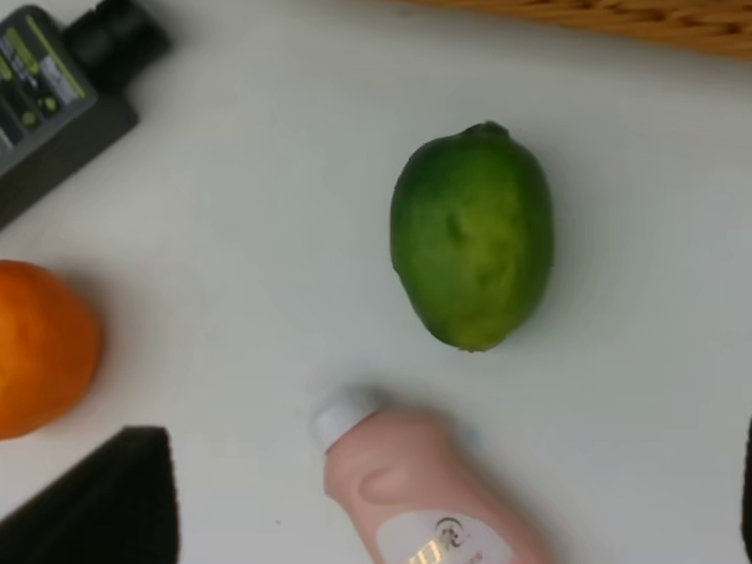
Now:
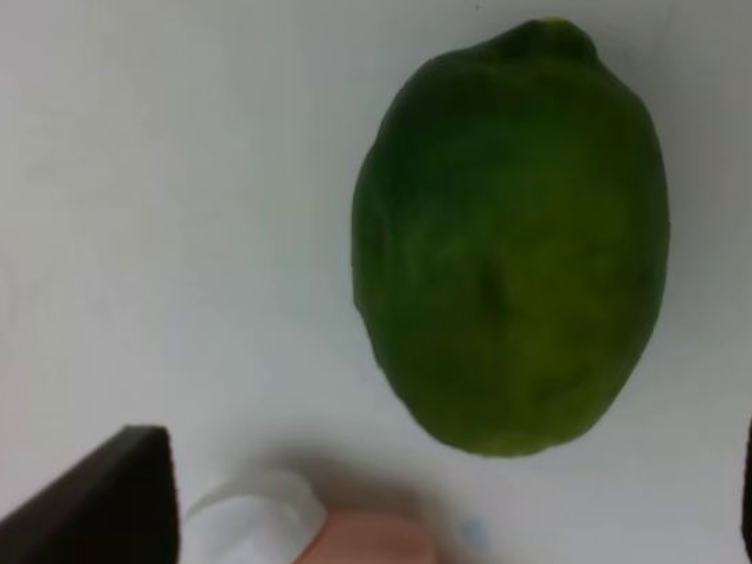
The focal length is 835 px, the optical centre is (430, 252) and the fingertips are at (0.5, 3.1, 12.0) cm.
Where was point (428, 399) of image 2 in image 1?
[428, 297]
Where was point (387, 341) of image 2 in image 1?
[405, 264]
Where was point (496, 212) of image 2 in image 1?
[452, 187]
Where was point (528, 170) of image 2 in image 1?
[468, 168]
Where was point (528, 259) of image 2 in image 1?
[468, 207]
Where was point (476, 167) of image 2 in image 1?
[442, 167]
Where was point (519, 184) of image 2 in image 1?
[463, 174]
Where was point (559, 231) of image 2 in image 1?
[483, 195]
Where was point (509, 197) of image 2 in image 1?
[458, 180]
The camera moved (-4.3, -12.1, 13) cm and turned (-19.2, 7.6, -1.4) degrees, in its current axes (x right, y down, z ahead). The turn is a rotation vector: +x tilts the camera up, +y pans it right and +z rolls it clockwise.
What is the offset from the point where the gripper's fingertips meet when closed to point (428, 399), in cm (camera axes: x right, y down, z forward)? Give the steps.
In image 1: (428, 297)
Lens distortion: small
Without the rotation = (428, 297) rotated by (19.2, -7.6, 1.4) degrees = (316, 8)
Disparity in y = 8 - 399 = -391 px
Pixels from centre = 8 - 252 = -244 px
Depth = (focal length * move down - pixels from centre * move ahead) / disparity = (835 * (-12.1) - (-244) * 13) / (-391) = (-10103.5 - (-3172)) / (-391) = -6931.5 / (-391) = 17.7 cm
Right of the camera = (x - centre x) * depth / focal length = (428 - 430) * 17.7 / 835 = 0.0 cm
Down from the camera = (y - centre y) * depth / focal length = (399 - 252) * 17.7 / 835 = 3.1 cm
Offset = (right, down, depth) - fingertips = (0.0, 3.1, 17.7) - (0.5, 3.1, 12.0) = (-0.5, 0.0, 5.7) cm
Would the fingertips close on that exact spot? no
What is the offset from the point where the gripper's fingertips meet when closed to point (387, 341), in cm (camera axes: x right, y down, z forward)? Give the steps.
In image 1: (405, 264)
Lens distortion: small
Without the rotation = (405, 264) rotated by (19.2, -7.6, 1.4) degrees = (291, -30)
Disparity in y = -30 - 341 = -371 px
Pixels from centre = -30 - 252 = -282 px
Depth = (focal length * move down - pixels from centre * move ahead) / disparity = (835 * (-12.1) - (-282) * 13) / (-371) = (-10103.5 - (-3666)) / (-371) = -6437.5 / (-371) = 17.4 cm
Right of the camera = (x - centre x) * depth / focal length = (387 - 430) * 17.4 / 835 = -0.9 cm
Down from the camera = (y - centre y) * depth / focal length = (341 - 252) * 17.4 / 835 = 1.9 cm
Offset = (right, down, depth) - fingertips = (-0.9, 1.9, 17.4) - (0.5, 3.1, 12.0) = (-1.4, -1.2, 5.4) cm
Would the fingertips close on that exact spot? no
